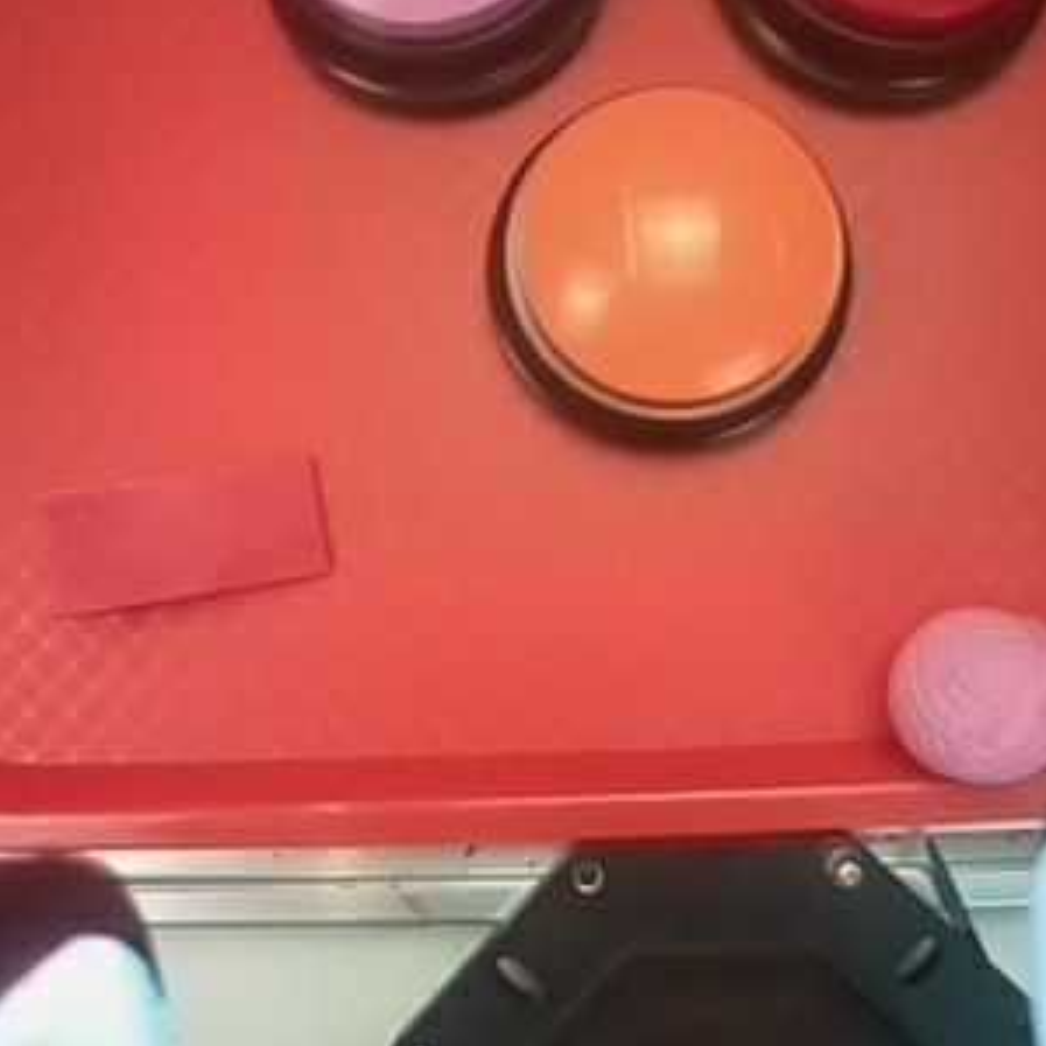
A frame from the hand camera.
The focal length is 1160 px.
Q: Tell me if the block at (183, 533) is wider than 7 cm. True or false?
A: false
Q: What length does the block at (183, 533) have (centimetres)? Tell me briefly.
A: A ruler laid along the block at (183, 533) would read about 7.2 cm.
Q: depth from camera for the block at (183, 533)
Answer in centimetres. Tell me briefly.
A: In this image, the depth of the block at (183, 533) is roughly 29.2 cm.
